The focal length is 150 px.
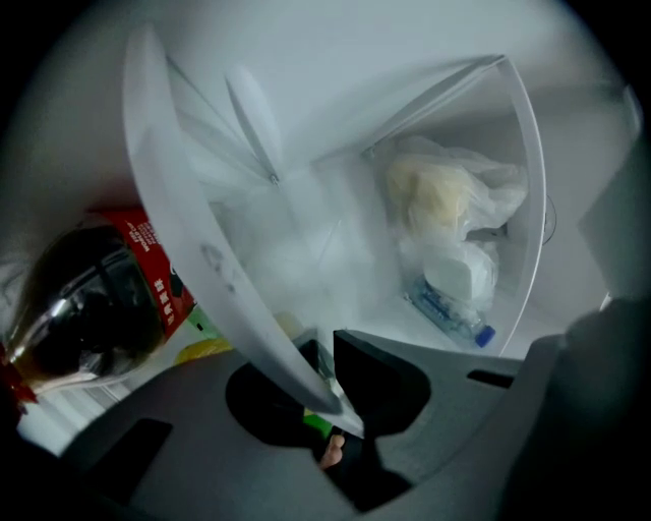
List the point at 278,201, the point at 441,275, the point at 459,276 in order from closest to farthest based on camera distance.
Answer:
the point at 459,276 < the point at 441,275 < the point at 278,201

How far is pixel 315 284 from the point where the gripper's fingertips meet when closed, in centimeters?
20.9

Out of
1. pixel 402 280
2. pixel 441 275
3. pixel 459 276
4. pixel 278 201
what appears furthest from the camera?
pixel 402 280

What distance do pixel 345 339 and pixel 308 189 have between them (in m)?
0.256

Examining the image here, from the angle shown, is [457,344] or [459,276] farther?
[457,344]

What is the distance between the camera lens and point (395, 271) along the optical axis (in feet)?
1.117

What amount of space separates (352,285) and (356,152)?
0.903ft

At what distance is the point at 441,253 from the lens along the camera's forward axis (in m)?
0.196

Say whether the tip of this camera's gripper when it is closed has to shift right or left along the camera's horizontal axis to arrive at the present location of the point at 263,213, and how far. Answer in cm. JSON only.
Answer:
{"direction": "left", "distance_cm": 11.7}

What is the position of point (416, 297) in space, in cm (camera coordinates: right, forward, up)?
(21.4, 32.3, -8.8)

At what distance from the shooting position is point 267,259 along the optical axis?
0.284m

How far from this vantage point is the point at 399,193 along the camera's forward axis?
235 millimetres

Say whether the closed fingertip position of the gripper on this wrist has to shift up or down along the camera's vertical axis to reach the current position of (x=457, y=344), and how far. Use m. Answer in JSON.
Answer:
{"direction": "down", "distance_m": 0.108}

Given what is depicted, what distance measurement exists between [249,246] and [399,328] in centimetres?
36.0

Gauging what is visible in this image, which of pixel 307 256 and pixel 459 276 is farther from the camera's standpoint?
pixel 307 256

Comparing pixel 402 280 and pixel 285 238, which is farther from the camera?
pixel 402 280

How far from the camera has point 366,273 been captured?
333 mm

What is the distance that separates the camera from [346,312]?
350 mm

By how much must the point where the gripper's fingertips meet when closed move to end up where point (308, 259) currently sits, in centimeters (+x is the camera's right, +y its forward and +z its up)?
(-4.0, 19.2, 5.4)

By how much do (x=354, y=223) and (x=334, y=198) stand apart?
63 millimetres

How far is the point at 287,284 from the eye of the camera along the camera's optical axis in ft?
0.998

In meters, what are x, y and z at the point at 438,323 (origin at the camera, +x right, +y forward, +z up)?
(0.234, 0.261, -0.130)

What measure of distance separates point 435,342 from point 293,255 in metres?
0.334

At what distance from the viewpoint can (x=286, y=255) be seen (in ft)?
0.952

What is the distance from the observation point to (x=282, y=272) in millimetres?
296

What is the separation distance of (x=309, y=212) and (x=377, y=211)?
139 mm

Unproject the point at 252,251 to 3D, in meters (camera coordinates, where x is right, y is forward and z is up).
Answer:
(-0.136, 0.274, 0.016)
